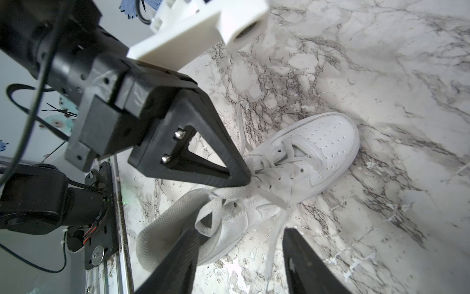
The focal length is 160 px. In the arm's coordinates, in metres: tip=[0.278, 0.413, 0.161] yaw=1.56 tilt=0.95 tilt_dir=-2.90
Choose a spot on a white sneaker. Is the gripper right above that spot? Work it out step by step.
White sneaker: at (297, 162)
Going straight down, the gripper lands at: (273, 234)
Error right in the picture ≈ 0.041 m
Error up in the picture ≈ 0.065 m
Picture right, in the arm's axes = (cos(yaw), sin(yaw)) = (cos(1.56), sin(1.56)) = (0.011, 1.000)
Picture up, in the arm's axes = (-sin(yaw), cos(yaw)) = (-1.000, 0.011)
Move = error right × picture right + error up × picture up = 0.041 × (0.011, 1.000) + 0.065 × (-1.000, 0.011) = (-0.065, 0.042) m
Goal = tip + move = (0.278, 0.413) + (-0.065, 0.042) = (0.213, 0.455) m
Length of the move = √((-0.065)² + 0.042²) = 0.077 m
Lined up (within 0.02 m)? 0.077 ≥ 0.02, so no
